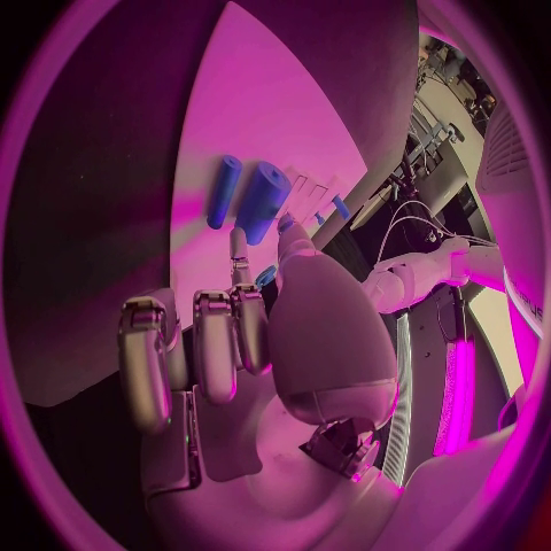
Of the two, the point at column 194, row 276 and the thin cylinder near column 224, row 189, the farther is the point at column 194, row 276.
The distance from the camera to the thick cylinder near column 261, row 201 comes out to 4.7 inches.
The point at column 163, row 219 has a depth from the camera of 4.0 inches.
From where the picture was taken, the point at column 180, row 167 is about 3.1 inches away.
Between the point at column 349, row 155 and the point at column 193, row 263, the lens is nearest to the point at column 193, row 263.
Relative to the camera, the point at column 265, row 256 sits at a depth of 12.1 inches.
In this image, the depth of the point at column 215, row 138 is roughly 3.1 inches.
